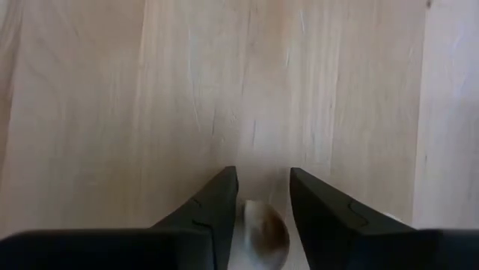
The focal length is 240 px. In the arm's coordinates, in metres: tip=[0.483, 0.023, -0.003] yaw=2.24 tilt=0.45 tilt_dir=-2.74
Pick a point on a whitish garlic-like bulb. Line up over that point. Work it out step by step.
Whitish garlic-like bulb: pixel (265, 229)
Where the gripper would land: (264, 177)
Error right in the image ≈ -0.002 m
Error up in the image ≈ -0.019 m
Image right, in the arm's axes = (cos(yaw), sin(yaw)) = (cos(2.24), sin(2.24)) = (-0.620, 0.784)
Image up, in the arm's axes = (-sin(yaw), cos(yaw)) = (-0.784, -0.620)
Move = error right × image right + error up × image up = -0.002 × (-0.620, 0.784) + (-0.019) × (-0.784, -0.620) = (0.016, 0.010) m
Target = tip + move = (0.483, 0.023) + (0.016, 0.010) = (0.499, 0.033) m
Distance to move = √(0.016² + 0.010²) = 0.019 m
Lined up already (within 0.02 m)? 0.019 < 0.02, so yes
